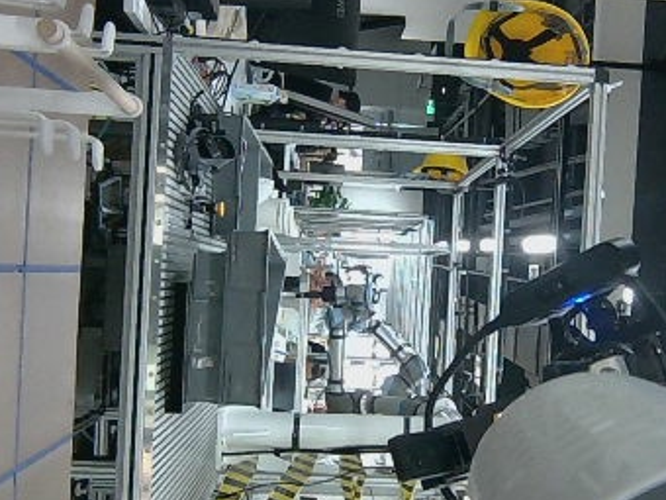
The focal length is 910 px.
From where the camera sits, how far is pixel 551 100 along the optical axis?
2004 millimetres

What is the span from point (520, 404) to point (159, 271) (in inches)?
68.67

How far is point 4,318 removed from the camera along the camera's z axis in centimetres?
103.8

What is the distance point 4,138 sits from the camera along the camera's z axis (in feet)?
3.34

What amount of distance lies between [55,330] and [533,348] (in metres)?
0.86

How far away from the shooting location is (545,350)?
0.51 metres

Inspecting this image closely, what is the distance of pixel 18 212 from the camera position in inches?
42.03

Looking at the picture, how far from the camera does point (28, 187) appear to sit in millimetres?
1094

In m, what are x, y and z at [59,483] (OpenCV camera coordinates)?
(-0.374, 0.321, 1.269)

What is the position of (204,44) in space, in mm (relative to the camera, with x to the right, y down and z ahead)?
(-262, -423, 1927)

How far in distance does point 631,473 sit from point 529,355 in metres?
0.40

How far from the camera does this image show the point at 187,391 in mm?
2128

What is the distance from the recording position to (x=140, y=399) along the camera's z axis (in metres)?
1.85

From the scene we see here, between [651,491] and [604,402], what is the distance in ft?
0.17

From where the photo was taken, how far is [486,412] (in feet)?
1.47

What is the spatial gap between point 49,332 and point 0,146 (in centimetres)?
29.3

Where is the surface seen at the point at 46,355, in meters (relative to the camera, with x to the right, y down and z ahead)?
(-0.364, 0.136, 1.187)
